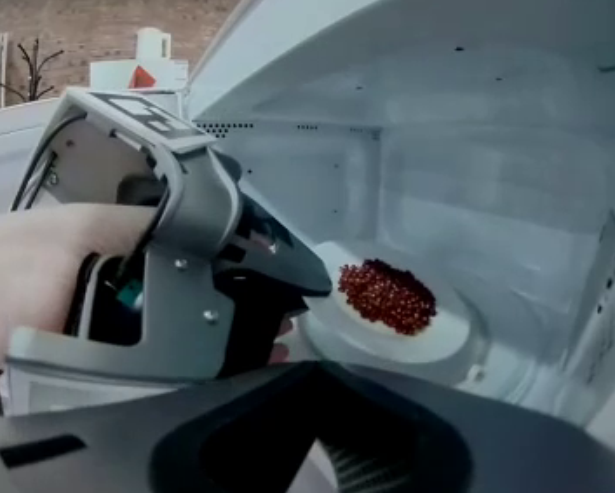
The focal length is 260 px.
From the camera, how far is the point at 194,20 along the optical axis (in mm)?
1380

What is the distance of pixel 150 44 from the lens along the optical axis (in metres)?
1.000

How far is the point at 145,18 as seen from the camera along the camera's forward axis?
122.2cm

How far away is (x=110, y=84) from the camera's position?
90.6cm

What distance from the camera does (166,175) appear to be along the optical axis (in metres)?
0.087

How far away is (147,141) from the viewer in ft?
0.289

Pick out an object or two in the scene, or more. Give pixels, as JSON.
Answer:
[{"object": "white plate", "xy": [431, 328]}]
